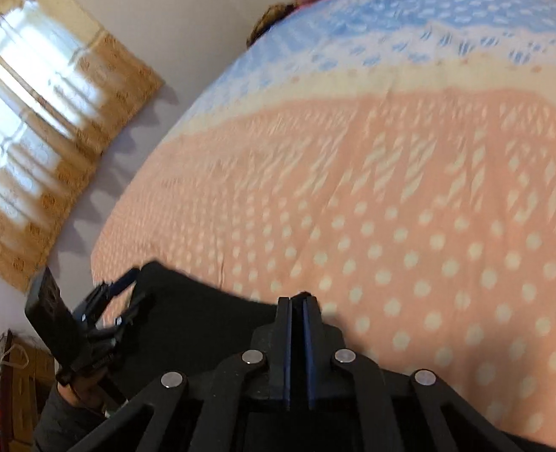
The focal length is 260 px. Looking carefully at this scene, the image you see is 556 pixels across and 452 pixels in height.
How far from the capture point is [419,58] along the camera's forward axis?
0.803 feet

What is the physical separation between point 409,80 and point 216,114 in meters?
0.401

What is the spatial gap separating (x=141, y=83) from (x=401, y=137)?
1558 millimetres

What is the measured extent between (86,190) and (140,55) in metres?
0.874

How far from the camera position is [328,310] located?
154mm

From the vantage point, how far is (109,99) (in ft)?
3.630

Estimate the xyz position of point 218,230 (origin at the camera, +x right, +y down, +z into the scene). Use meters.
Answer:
(-0.064, 0.004, 0.276)

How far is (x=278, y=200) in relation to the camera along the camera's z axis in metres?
0.245

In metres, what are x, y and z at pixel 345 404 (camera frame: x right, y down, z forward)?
(0.019, 0.051, 0.060)

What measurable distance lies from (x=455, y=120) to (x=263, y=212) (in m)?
0.196

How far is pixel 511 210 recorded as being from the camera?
10.8 cm

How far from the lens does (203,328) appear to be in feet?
0.594

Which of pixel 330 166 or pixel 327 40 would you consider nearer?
pixel 330 166

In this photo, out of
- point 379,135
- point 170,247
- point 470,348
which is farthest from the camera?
point 170,247

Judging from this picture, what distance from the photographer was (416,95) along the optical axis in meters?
0.213

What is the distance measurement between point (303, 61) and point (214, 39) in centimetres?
159.3

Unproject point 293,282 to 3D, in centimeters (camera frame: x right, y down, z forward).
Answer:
(1.1, 4.0, 18.5)

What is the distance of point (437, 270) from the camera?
12.3 cm

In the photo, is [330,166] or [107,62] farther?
[107,62]

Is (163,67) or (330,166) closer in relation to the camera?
(330,166)

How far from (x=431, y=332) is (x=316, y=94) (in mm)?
312

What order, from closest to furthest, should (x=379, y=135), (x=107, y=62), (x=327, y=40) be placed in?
(x=379, y=135), (x=327, y=40), (x=107, y=62)

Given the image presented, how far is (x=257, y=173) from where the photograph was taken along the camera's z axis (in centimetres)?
29.1
